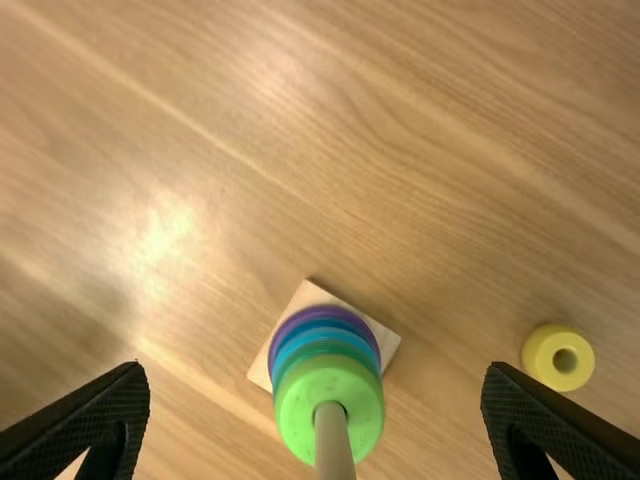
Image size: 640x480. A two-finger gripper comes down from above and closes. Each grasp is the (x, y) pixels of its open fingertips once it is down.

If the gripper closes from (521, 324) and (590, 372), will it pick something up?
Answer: Yes

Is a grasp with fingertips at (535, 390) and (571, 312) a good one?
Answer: Yes

